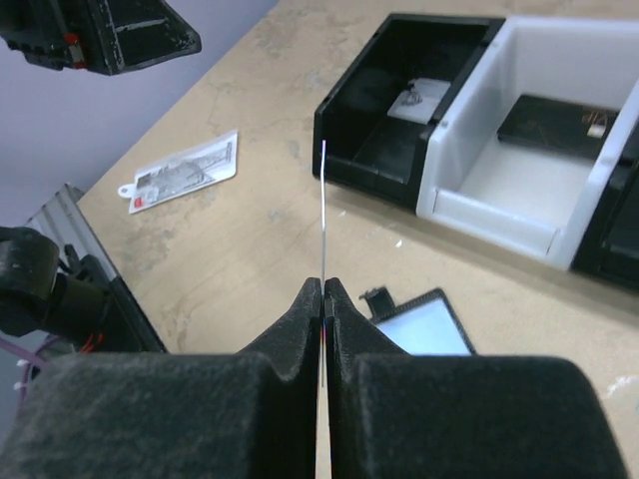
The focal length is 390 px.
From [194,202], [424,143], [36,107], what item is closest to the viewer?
[424,143]

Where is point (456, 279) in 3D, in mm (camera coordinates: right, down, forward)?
(108, 29, 323)

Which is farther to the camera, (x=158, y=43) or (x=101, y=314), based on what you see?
(x=101, y=314)

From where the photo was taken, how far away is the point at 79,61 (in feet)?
0.779

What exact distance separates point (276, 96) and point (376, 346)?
51.6 cm

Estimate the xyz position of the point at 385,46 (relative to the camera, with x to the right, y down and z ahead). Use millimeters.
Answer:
(61, -203, 398)

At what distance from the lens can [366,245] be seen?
372 mm

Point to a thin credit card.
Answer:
(322, 230)

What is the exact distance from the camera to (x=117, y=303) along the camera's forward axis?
17.85 inches

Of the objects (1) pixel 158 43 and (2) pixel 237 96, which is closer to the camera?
(1) pixel 158 43

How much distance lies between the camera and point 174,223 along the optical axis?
0.498m

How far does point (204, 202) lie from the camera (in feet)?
1.620

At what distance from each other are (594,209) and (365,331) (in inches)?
8.74

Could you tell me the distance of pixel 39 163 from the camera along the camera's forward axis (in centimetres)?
59.7

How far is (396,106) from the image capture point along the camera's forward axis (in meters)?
0.433

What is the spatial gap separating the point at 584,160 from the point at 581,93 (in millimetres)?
61

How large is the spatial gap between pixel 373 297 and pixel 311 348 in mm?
262

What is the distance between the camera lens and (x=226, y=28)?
0.671m
